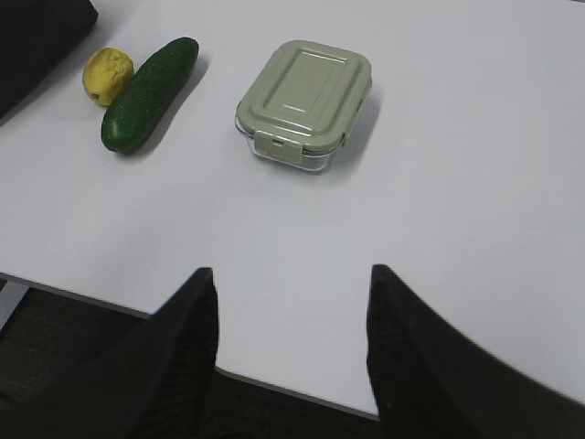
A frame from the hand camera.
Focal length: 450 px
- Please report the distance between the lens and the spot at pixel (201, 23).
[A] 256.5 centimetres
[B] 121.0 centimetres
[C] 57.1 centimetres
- [C] 57.1 centimetres
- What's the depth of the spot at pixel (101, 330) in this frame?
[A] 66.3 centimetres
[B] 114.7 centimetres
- [B] 114.7 centimetres
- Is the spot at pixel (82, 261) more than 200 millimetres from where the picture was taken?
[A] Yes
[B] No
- [A] Yes
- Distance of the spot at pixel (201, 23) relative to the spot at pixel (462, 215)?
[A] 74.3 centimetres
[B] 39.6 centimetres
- [B] 39.6 centimetres
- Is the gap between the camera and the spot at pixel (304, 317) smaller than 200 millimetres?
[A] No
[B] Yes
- [A] No
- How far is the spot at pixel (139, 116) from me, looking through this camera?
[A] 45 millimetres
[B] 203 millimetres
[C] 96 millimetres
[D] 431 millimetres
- [D] 431 millimetres
